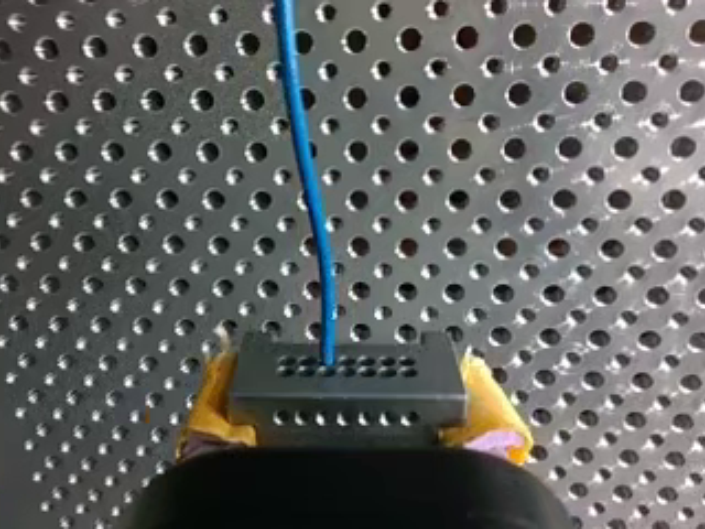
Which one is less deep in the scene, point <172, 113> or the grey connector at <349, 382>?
the grey connector at <349, 382>

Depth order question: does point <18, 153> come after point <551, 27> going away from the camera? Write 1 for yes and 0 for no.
1

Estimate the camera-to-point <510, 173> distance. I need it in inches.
roughly 10.2 in

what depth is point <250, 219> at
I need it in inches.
roughly 10.9 in

